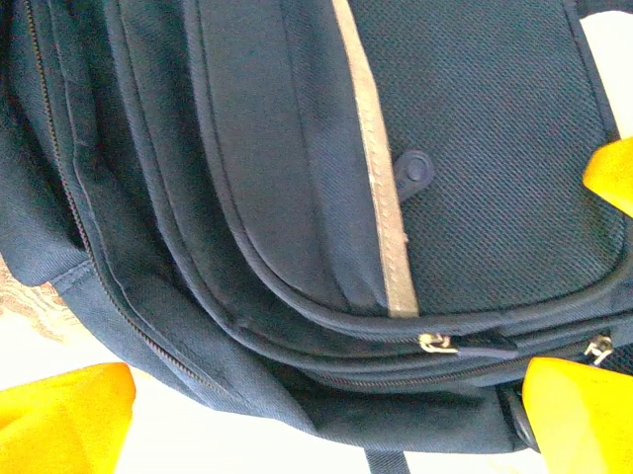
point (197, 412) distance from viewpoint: 19.7cm
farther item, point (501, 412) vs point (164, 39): point (501, 412)
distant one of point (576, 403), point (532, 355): point (532, 355)
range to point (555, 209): 15.2cm
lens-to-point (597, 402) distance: 6.9cm
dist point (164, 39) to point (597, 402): 14.9cm
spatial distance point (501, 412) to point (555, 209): 9.3cm
